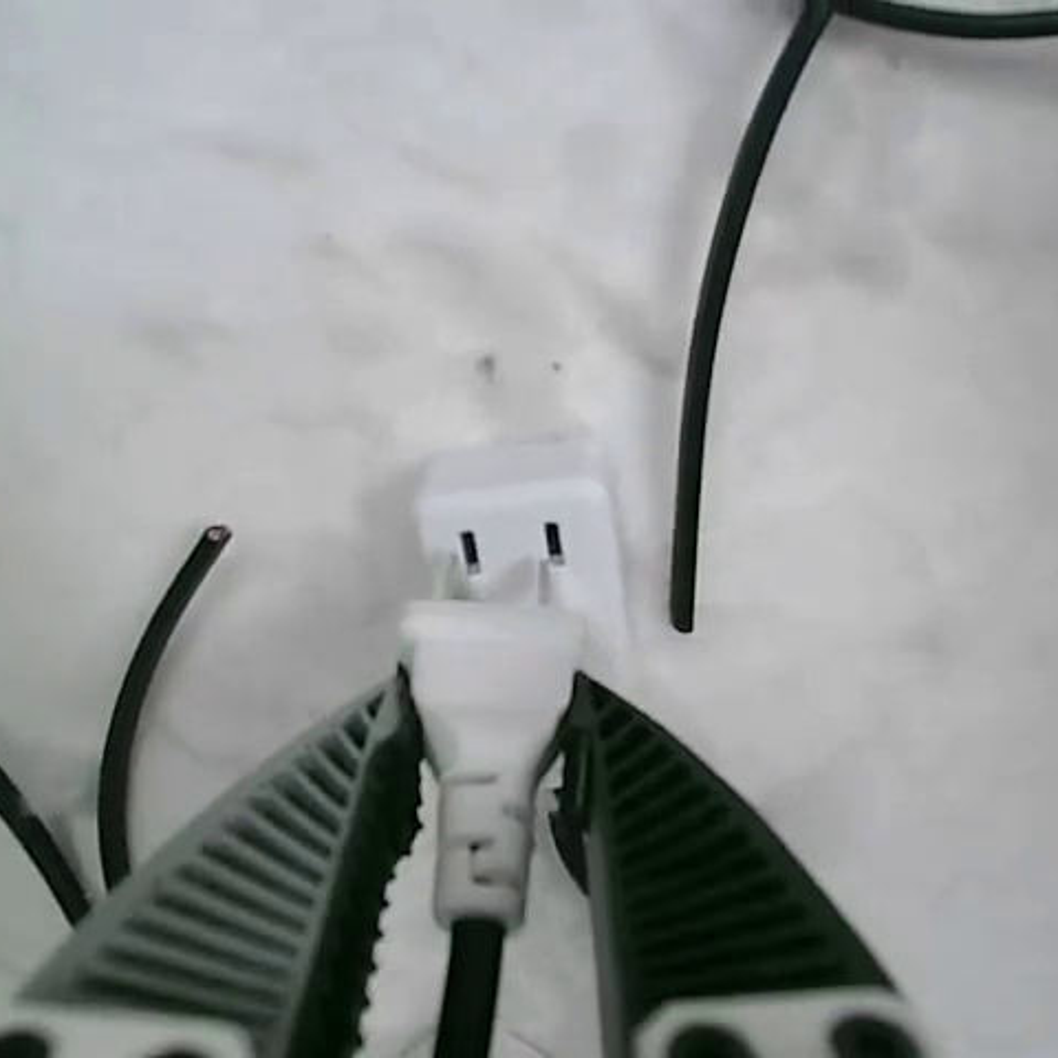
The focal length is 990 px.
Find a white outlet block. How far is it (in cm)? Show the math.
Pixel: (514, 512)
Edges: (463, 576), (621, 555)
Apparent size = √((621 − 463)² + (576 − 555)²) = 159 px
Actual size ≈ 2.7 cm
Distance from the camera = focal length × actual size / apparent size = 990 × 2.7 / 159 = 16.8 cm
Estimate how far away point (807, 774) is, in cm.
19.2
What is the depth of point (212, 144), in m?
0.151
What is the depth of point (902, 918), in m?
0.204
